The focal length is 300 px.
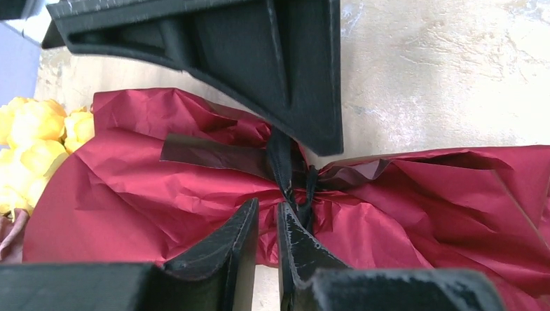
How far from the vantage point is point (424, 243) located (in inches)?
6.65

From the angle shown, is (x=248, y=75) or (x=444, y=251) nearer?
(x=248, y=75)

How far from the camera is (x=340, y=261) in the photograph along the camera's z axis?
0.077 m

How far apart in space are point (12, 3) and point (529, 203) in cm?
28.3

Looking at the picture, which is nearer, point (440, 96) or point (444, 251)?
point (444, 251)

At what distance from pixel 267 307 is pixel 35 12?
0.815ft

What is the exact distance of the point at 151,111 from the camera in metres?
0.235

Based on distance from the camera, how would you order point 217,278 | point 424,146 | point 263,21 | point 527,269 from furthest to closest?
point 424,146, point 527,269, point 263,21, point 217,278

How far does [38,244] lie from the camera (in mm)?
204

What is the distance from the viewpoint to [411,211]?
0.576 feet

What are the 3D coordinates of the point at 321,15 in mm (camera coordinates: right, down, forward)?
(18, -53, 114)

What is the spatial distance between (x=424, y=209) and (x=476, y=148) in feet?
0.148

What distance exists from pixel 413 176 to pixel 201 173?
128 mm

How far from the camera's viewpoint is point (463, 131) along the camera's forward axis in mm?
207

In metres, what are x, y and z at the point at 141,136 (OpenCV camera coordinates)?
(-0.095, -0.014, 0.217)

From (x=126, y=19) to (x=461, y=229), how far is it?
195 mm

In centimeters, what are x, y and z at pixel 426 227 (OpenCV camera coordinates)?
(9.0, 4.3, 17.5)

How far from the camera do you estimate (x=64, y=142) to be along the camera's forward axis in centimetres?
24.7

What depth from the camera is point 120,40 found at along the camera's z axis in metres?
0.118

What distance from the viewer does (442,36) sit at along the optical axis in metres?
0.221

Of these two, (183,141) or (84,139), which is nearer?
(183,141)

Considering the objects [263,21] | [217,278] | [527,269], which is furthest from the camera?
[527,269]
